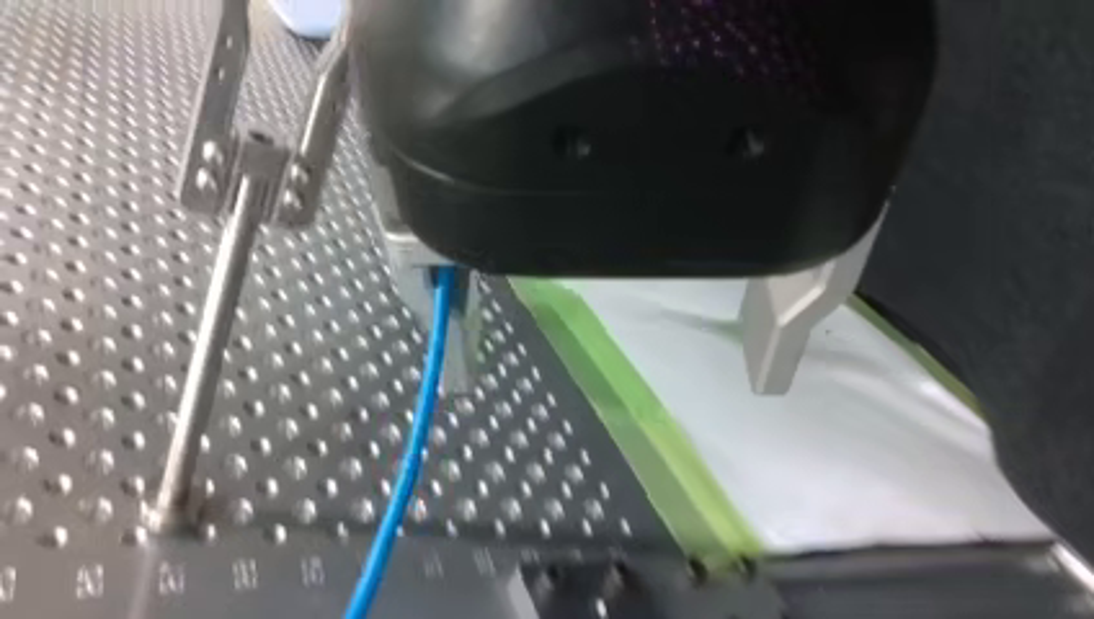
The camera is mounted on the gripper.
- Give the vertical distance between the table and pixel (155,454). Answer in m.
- ~0.000 meters
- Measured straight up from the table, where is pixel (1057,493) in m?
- ~0.015 meters
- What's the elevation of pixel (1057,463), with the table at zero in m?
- ~0.028 meters
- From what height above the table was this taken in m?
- ~0.197 meters
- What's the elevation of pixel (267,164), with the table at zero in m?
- ~0.119 meters
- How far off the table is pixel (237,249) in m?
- ~0.094 meters
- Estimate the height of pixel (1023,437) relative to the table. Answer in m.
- ~0.020 meters
